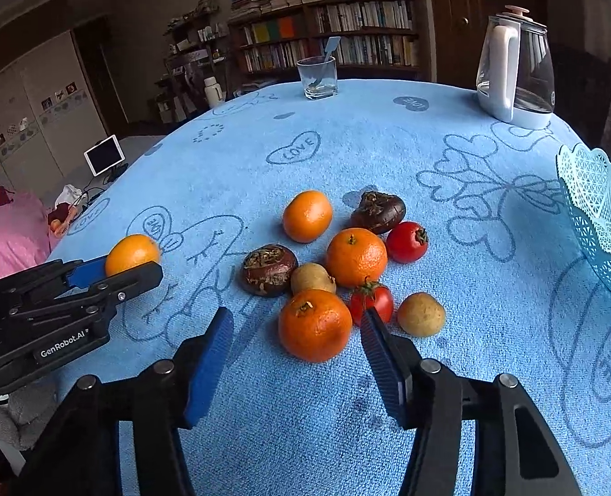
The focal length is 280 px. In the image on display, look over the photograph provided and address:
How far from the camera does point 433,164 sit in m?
0.264

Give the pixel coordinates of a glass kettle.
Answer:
(513,69)

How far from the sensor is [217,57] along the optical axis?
2.188m

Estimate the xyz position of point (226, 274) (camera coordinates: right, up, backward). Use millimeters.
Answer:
(-60, -20, -204)

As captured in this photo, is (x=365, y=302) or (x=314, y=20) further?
(x=314, y=20)

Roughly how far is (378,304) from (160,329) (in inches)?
5.87

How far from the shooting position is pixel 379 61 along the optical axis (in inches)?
60.74

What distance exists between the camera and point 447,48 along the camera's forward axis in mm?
1329

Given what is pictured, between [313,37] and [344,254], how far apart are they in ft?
6.997

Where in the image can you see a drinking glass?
[318, 79]

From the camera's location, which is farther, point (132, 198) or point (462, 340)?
point (132, 198)

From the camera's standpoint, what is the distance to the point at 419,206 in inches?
8.83

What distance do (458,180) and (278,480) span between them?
27.9cm

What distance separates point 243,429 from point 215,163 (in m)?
0.310

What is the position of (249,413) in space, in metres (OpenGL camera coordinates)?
(-0.029, -0.089, -0.127)

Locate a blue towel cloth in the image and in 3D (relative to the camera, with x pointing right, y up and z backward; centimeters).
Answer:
(342,138), at (4.8, 13.7, -32.7)

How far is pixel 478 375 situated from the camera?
0.391 ft

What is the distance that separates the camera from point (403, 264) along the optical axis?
0.613 feet

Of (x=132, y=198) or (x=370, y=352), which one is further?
(x=132, y=198)

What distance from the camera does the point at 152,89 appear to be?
305.2cm
